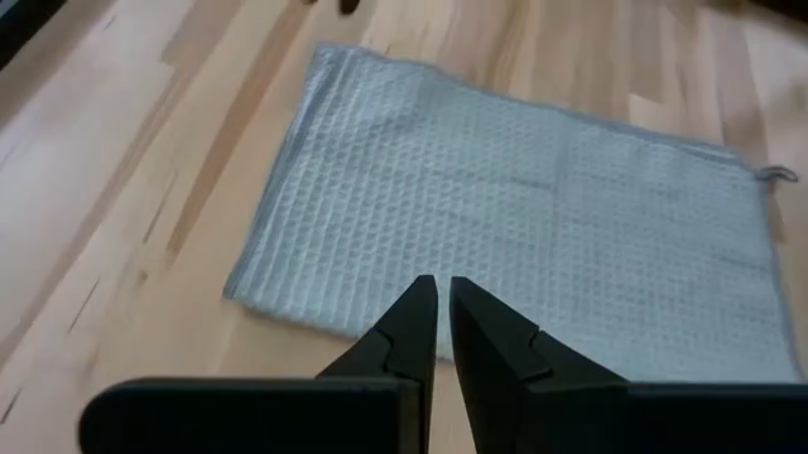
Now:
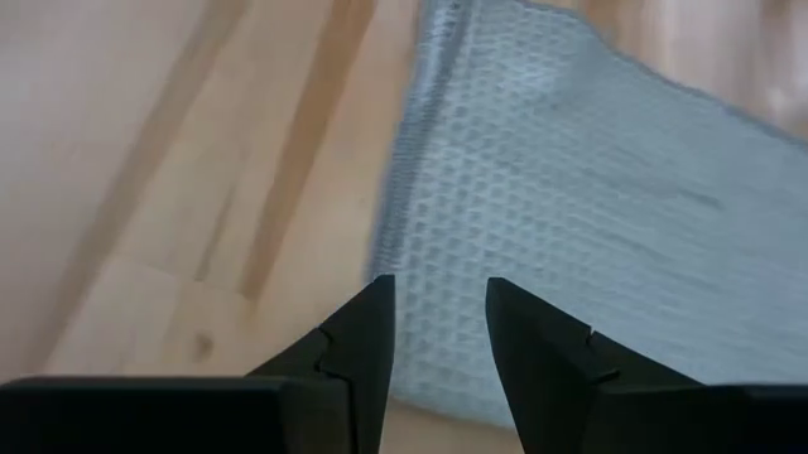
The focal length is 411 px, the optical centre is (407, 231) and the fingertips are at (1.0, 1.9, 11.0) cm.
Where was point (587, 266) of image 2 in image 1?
[416, 232]
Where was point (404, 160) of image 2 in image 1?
[278, 169]
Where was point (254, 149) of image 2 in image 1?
[183, 168]
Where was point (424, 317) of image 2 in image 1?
[278, 261]
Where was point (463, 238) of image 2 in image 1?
[315, 215]
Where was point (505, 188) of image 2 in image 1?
[352, 183]
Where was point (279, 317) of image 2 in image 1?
[189, 261]
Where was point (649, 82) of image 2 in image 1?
[493, 102]
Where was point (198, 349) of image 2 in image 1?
[140, 280]
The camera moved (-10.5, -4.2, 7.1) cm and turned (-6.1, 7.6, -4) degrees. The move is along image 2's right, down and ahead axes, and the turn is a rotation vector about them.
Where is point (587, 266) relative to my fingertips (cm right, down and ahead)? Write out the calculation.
In image 1: (416, 232)
Lens distortion: small
Without the rotation = (416, 232) rotated by (6.1, -7.6, 4) degrees = (363, 187)
Disparity in x = 363 − 587 = -224 px
Pixels from centre = 363 − 407 = -44 px
Depth = (focal length × move right − pixels from centre × move ahead) / disparity = (411 × (-10.5) − (-44) × 7.1) / (-224) = (-4315.5 − (-312.4)) / (-224) = -4003.1 / (-224) = 17.9 cm
Right of the camera = (x − centre x) × depth / focal length = (587 − 407) × 17.9 / 411 = 7.8 cm
Down from the camera = (y − centre y) × depth / focal length = (266 − 231) × 17.9 / 411 = 1.5 cm
From the fingertips = (right, down, depth) − fingertips = (7.8, 1.5, 17.9) − (1.0, 1.9, 11.0) = (6.8, -0.4, 6.9) cm
If I closed now, would that point be between the fingertips? no
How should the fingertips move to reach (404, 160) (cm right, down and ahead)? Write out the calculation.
In image 1: (278, 169)
Lens distortion: small
Without the rotation = (278, 169) rotated by (6.1, -7.6, 4) degrees = (218, 107)
Disparity in x = 218 − 404 = -186 px
Pixels from centre = 218 − 407 = -189 px
Depth = (focal length × move right − pixels from centre × move ahead) / disparity = (411 × (-10.5) − (-189) × 7.1) / (-186) = (-4315.5 − (-1341.9)) / (-186) = -2973.6 / (-186) = 16.0 cm
Right of the camera = (x − centre x) × depth / focal length = (404 − 407) × 16.0 / 411 = -0.1 cm
Down from the camera = (y − centre y) × depth / focal length = (160 − 231) × 16.0 / 411 = -2.8 cm
From the fingertips = (right, down, depth) − fingertips = (-0.1, -2.8, 16.0) − (1.0, 1.9, 11.0) = (-1.1, -4.7, 5.0) cm
If I closed now, would that point be between the fingertips? no
